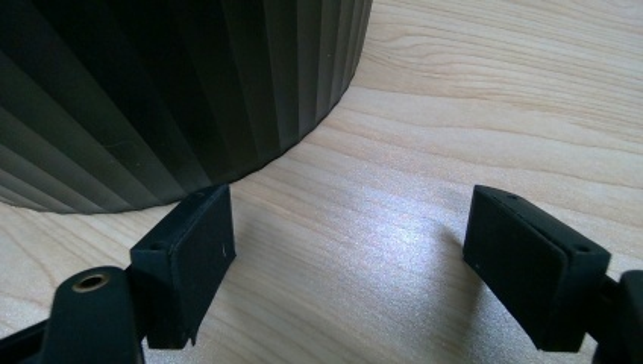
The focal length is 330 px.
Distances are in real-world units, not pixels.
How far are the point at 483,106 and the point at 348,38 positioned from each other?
6.5 centimetres

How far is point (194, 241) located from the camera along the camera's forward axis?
2.66 inches

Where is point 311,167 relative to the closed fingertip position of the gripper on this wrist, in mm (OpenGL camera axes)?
(-12, 12, -6)

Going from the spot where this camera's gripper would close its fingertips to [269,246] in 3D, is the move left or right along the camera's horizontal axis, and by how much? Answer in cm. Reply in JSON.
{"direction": "left", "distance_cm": 2.5}

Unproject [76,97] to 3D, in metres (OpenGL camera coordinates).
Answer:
(-0.047, 0.016, -0.063)

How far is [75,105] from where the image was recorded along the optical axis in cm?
6.5

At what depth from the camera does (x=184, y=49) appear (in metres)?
0.06

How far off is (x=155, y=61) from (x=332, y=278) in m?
0.07

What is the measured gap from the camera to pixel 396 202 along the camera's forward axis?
111 millimetres

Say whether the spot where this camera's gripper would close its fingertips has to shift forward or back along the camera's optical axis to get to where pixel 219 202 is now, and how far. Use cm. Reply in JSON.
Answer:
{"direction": "back", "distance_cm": 3.1}

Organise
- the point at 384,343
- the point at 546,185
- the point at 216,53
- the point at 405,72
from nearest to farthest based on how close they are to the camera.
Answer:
the point at 216,53, the point at 384,343, the point at 546,185, the point at 405,72

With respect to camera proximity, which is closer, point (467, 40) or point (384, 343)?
point (384, 343)

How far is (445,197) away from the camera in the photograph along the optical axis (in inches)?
4.41

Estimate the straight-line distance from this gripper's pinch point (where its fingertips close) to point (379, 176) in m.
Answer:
0.01

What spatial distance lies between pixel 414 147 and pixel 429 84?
34 mm

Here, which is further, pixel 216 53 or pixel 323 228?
pixel 323 228

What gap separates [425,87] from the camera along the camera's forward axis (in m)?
0.14

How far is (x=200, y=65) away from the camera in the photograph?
0.07m

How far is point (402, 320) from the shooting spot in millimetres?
93

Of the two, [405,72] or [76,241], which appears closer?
[76,241]

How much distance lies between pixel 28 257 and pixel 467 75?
174 millimetres

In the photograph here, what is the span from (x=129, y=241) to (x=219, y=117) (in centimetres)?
5.4

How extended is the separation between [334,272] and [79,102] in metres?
0.08

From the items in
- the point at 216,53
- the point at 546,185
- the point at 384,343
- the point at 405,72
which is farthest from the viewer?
the point at 405,72

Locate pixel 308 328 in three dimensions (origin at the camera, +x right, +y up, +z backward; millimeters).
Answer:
(-3, -41, -92)

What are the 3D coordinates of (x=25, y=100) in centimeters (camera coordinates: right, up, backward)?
(-5.6, 1.5, -6.1)

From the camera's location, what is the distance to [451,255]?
10.2cm
